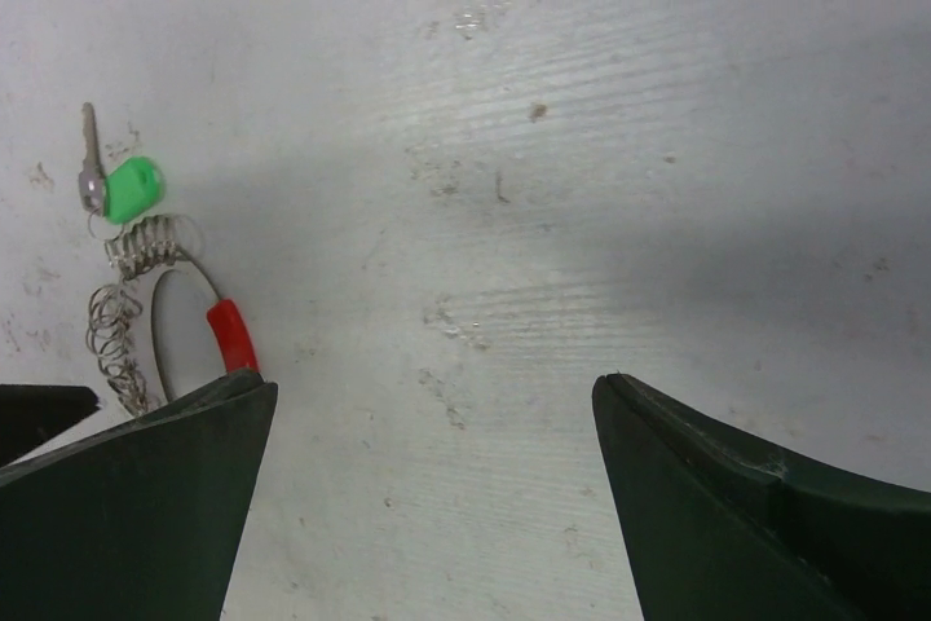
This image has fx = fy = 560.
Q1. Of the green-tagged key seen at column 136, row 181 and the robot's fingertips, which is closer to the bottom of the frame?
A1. The robot's fingertips

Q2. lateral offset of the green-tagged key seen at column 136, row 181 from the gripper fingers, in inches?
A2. 5.5 in left

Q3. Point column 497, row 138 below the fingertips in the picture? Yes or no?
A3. No

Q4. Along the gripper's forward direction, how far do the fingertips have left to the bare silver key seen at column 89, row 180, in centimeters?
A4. Approx. 14.6 cm

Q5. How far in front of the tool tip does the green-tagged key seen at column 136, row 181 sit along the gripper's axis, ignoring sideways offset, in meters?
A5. Approx. 0.132 m

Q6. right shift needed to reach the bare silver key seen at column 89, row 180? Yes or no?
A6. No

